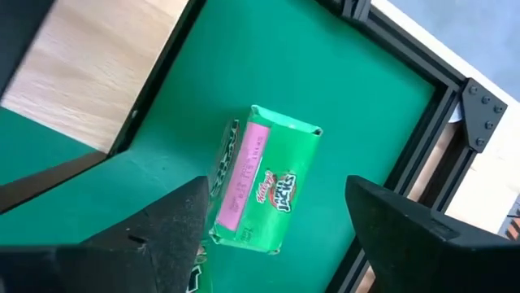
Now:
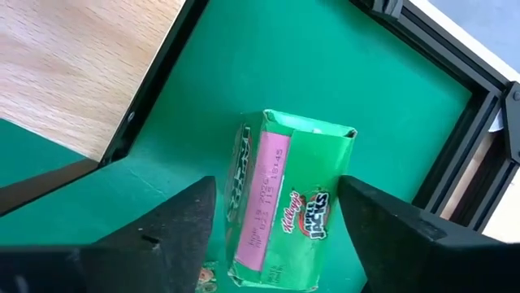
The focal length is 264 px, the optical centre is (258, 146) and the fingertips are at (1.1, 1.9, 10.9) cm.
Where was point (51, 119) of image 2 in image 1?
[66, 116]
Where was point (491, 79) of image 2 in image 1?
[450, 75]
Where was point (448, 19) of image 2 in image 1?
[413, 23]
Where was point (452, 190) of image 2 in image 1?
[417, 174]
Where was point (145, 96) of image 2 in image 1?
[147, 95]
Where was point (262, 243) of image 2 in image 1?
[239, 209]
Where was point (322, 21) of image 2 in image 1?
[299, 25]
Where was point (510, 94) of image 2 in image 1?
[466, 89]
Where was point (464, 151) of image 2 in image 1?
[427, 139]
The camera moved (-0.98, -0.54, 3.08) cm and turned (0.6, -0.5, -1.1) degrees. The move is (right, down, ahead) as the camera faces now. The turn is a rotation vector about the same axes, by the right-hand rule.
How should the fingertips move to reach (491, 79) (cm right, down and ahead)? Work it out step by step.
Match in image 1: (450, 75)
Lens distortion: small
Corrected for the turn = (450, 75) rotated by (-0.6, 0.5, 1.1) degrees = (454, 81)
Parallax in x = 454 − 491 = -37 px
Pixels from centre = 454 − 258 = 196 px
Depth = (focal length × move right − pixels from centre × move ahead) / parallax = (264 × (-0.98) − 196 × 3.08) / (-37) = (-258.72 − 603.68) / (-37) = -862.4 / (-37) = 23.3 cm
Right of the camera ≈ 20.8 cm
Down from the camera ≈ -6.0 cm
Offset = (right, down, depth) − fingertips = (20.8, -6.0, 23.3) − (1.1, 1.9, 10.9) = (19.7, -7.9, 12.4) cm
Is that point where the fingertips would close? no
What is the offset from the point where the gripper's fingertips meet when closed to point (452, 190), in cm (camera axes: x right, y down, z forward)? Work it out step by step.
Match in image 1: (417, 174)
Lens distortion: small
Corrected for the turn = (417, 174) rotated by (-0.6, 0.5, 1.1) degrees = (420, 180)
Parallax in x = 420 − 452 = -32 px
Pixels from centre = 420 − 258 = 162 px
Depth = (focal length × move right − pixels from centre × move ahead) / parallax = (264 × (-0.98) − 162 × 3.08) / (-32) = (-258.72 − 498.96) / (-32) = -757.68 / (-32) = 23.7 cm
Right of the camera ≈ 17.6 cm
Down from the camera ≈ 4.0 cm
Offset = (right, down, depth) − fingertips = (17.6, 4.0, 23.7) − (1.1, 1.9, 10.9) = (16.5, 2.1, 12.8) cm
Is that point where the fingertips would close? no
